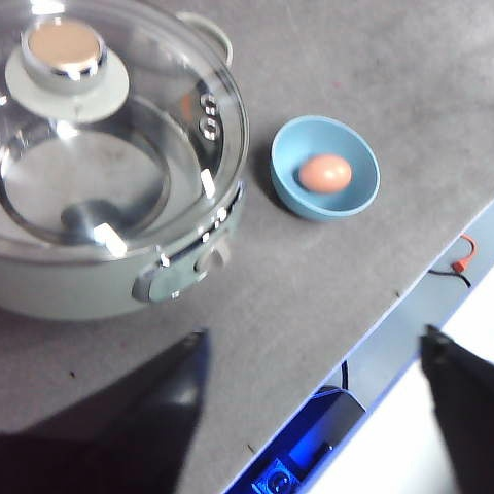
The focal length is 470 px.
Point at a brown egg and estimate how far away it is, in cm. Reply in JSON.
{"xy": [324, 174], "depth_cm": 48.1}
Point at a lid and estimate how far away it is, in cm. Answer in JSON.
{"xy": [141, 144], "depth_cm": 44.2}
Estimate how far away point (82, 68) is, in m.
0.278
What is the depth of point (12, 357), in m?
0.371
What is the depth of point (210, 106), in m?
0.395
